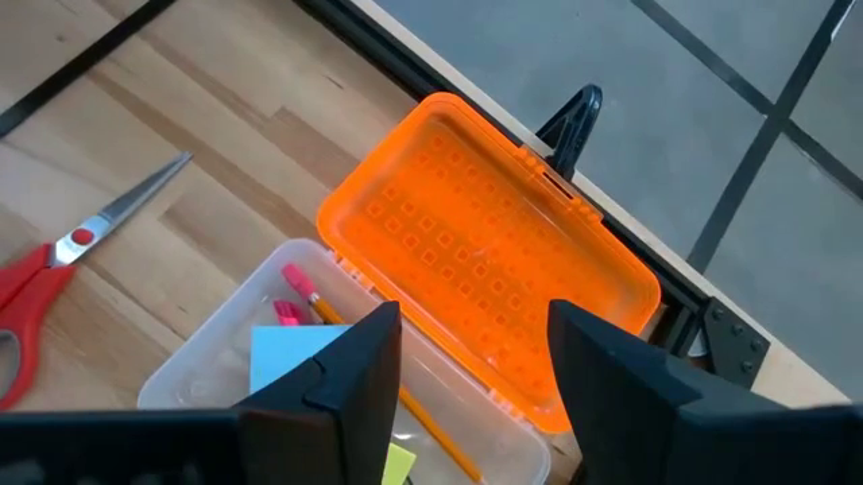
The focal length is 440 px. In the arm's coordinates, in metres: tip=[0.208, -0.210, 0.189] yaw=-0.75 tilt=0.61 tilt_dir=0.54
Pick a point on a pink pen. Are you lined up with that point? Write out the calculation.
Pink pen: pixel (287, 313)
Where the gripper would land if lowered straight down: (401, 336)
Offset right in the image ~ -0.075 m
Offset up in the image ~ 0.013 m
Image right, in the arm's axes = (cos(yaw), sin(yaw)) = (cos(-0.75), sin(-0.75)) = (0.732, -0.682)
Image up, in the arm's axes = (-sin(yaw), cos(yaw)) = (0.682, 0.732)
Move = offset right * image right + offset up * image up = -0.075 * (0.732, -0.682) + 0.013 * (0.682, 0.732) = (-0.046, 0.061) m
New position = tip + move = (0.208, -0.210) + (-0.046, 0.061) = (0.162, -0.149) m
Distance to move = sqrt((-0.046)**2 + 0.061**2) = 0.076 m
Lined up (within 0.02 m)? 0.076 >= 0.02, so no
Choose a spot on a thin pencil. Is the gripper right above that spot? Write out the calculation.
Thin pencil: pixel (434, 430)
Where the gripper would land if lowered straight down: (401, 336)
Offset right in the image ~ 0.024 m
Offset up in the image ~ -0.062 m
Image right, in the arm's axes = (cos(yaw), sin(yaw)) = (cos(-0.75), sin(-0.75)) = (0.732, -0.682)
Image up, in the arm's axes = (-sin(yaw), cos(yaw)) = (0.682, 0.732)
Move = offset right * image right + offset up * image up = 0.024 * (0.732, -0.682) + (-0.062) * (0.682, 0.732) = (-0.025, -0.062) m
New position = tip + move = (0.208, -0.210) + (-0.025, -0.062) = (0.183, -0.272) m
Distance to move = sqrt((-0.025)**2 + (-0.062)**2) = 0.067 m
Lined up (within 0.02 m)? 0.067 >= 0.02, so no
